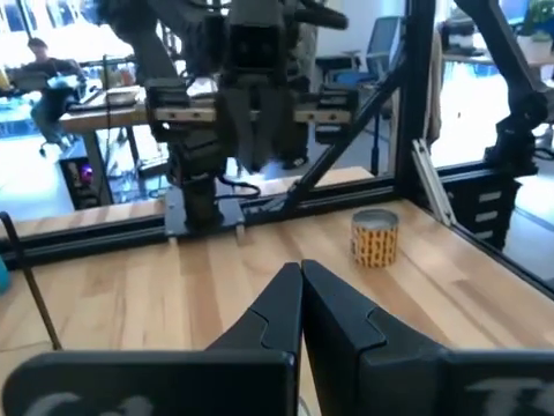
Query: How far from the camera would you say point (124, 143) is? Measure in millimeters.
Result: 2731 mm
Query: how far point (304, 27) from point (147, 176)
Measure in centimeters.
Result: 222.1 cm
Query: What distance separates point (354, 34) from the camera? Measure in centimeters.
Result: 380.3 cm
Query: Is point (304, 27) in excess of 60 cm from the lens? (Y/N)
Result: N
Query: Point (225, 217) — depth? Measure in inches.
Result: 23.5 in
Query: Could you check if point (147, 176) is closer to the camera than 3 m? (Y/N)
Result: Y
